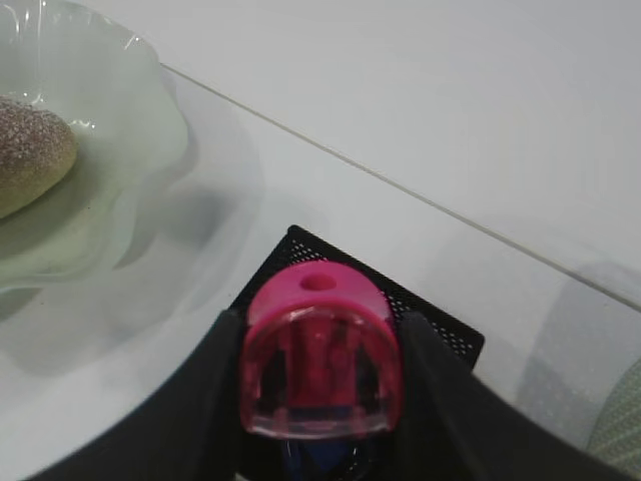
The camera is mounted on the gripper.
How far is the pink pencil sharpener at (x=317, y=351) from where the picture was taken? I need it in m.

Roughly 0.101 m from the viewpoint.

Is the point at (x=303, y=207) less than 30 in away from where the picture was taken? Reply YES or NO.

YES

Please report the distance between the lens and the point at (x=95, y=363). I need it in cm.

23.5 cm, roughly.

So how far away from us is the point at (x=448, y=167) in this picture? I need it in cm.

It's 33.7 cm away.

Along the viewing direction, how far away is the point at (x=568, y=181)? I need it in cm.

About 34.3 cm.

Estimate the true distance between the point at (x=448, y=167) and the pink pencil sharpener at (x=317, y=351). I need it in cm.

About 25.9 cm apart.

